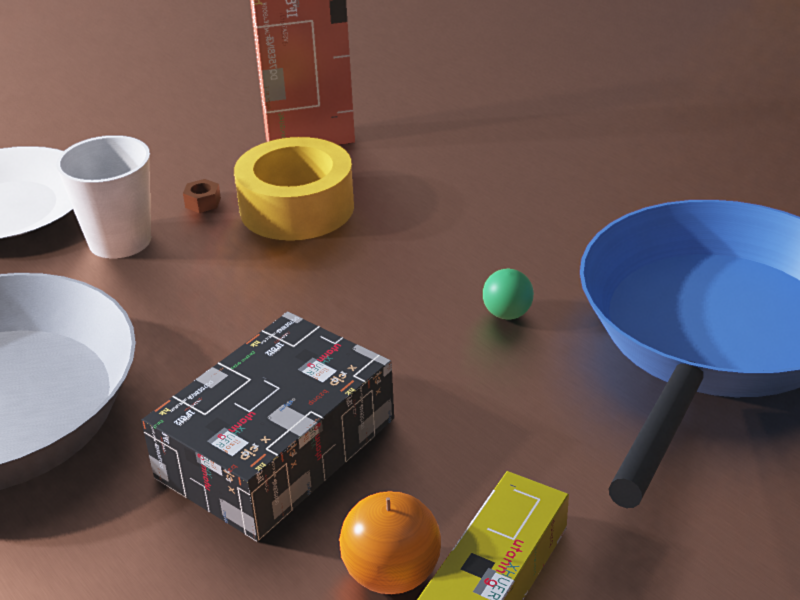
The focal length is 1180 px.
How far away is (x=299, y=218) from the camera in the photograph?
1.096 m

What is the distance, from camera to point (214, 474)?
80.1 centimetres

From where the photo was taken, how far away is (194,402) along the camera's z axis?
841 mm

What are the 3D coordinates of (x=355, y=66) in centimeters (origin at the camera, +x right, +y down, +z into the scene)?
(-5.3, -27.8, 140.3)

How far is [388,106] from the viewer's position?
1.319 m

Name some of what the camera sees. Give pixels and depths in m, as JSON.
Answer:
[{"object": "nut", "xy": [201, 195], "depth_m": 1.147}, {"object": "pan", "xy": [696, 310], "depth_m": 0.997}]

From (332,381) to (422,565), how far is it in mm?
167

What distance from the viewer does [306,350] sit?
0.884 metres

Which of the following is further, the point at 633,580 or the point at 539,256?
the point at 539,256

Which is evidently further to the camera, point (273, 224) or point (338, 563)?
point (273, 224)

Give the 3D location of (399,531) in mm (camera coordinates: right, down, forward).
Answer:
(0, 145, 740)

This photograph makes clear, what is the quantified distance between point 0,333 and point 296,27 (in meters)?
0.414

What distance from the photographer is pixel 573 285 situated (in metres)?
1.038

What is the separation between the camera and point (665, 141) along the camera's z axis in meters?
1.236

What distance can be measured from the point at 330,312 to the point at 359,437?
0.173 meters

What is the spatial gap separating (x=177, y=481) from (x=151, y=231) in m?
0.356

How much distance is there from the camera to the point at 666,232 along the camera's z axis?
41.62 inches

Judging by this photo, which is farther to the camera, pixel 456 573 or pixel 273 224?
pixel 273 224
